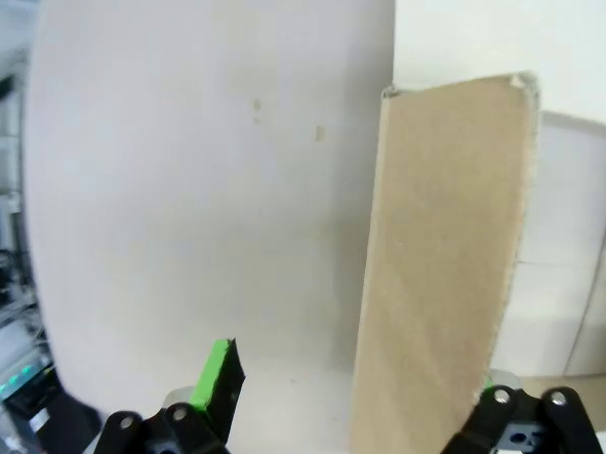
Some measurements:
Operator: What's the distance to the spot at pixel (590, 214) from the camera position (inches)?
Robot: around 10.3 in
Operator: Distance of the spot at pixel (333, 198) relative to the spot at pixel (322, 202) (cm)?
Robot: around 1.0 cm
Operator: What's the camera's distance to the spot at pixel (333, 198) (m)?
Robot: around 0.308 m
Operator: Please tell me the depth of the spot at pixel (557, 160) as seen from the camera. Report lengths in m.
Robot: around 0.257 m
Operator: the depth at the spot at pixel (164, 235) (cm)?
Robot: around 34.5 cm
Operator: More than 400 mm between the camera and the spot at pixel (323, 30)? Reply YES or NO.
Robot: NO
